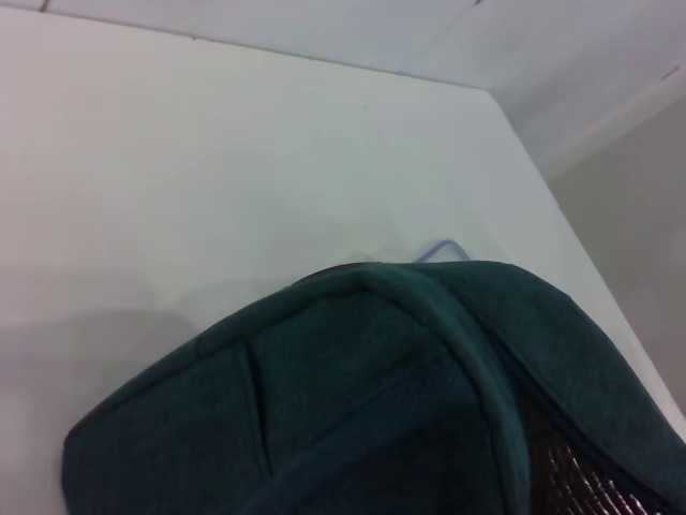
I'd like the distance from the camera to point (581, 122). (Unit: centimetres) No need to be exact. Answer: Around 122 cm
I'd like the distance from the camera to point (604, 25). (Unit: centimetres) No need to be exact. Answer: Around 80 cm
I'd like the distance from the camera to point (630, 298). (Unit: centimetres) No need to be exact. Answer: Around 159 cm
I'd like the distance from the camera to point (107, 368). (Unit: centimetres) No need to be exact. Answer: Around 31 cm
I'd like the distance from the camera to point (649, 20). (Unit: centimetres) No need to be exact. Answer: Around 86 cm
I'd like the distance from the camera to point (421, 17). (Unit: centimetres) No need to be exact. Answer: Around 58 cm
